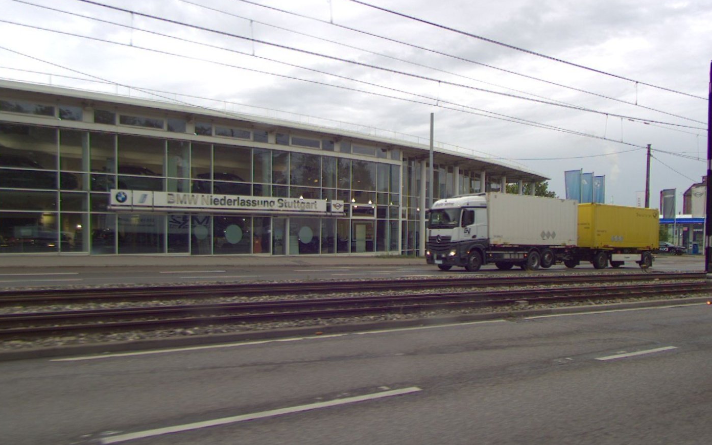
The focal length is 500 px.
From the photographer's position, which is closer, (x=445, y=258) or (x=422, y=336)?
(x=422, y=336)

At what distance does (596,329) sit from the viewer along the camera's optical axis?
8.60 m

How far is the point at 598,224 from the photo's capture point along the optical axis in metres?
31.6

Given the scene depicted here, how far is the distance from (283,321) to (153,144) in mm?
60444

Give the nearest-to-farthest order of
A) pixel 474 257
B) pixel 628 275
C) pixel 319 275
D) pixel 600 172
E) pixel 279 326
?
pixel 279 326 → pixel 319 275 → pixel 628 275 → pixel 474 257 → pixel 600 172

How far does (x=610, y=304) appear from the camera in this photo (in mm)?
12245

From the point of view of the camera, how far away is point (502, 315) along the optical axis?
10.2m

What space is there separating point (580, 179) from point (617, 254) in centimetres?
1996

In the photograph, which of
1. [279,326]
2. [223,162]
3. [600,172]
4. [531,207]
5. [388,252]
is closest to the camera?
[279,326]

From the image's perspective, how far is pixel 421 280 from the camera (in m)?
15.4

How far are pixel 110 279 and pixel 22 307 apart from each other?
4.92 metres

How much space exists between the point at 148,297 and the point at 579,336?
830 cm

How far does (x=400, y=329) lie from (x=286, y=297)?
324 centimetres

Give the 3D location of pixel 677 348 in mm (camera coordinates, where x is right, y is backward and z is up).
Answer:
(4582, -7166, -1730)

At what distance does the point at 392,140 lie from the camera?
1508 inches

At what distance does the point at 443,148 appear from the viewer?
140 feet

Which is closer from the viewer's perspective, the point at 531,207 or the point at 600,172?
the point at 531,207

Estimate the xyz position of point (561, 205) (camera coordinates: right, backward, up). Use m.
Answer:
(11.97, -29.60, 0.93)

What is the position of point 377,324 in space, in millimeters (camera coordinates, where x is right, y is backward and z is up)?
(372, -8774, -1726)

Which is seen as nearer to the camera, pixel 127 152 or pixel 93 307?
pixel 93 307

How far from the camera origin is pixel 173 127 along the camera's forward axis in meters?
28.2

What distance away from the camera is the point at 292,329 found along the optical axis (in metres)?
8.00

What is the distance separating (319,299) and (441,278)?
667 centimetres
